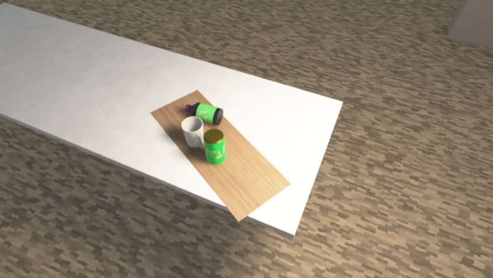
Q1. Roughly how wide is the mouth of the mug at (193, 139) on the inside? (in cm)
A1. roughly 7 centimetres

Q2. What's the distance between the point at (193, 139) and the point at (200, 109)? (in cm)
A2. roughly 13 centimetres

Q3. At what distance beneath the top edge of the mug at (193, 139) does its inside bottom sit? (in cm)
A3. roughly 8 centimetres

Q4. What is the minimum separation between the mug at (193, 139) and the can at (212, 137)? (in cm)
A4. roughly 2 centimetres

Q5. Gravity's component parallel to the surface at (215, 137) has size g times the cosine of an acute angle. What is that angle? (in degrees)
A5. roughly 90 deg

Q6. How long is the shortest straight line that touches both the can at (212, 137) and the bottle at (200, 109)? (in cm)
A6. roughly 10 centimetres

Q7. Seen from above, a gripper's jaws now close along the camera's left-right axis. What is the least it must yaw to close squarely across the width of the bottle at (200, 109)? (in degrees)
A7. roughly 70 deg

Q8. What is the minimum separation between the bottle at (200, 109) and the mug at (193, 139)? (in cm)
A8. roughly 5 centimetres

